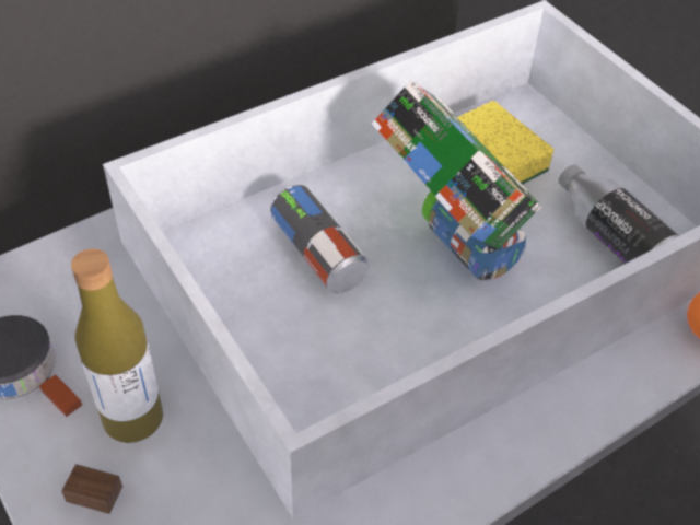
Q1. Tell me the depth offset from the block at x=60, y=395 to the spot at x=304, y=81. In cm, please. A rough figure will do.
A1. 44 cm

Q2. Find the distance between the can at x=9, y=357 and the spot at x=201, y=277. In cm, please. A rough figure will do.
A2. 22 cm

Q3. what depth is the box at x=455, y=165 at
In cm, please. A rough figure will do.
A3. 95 cm

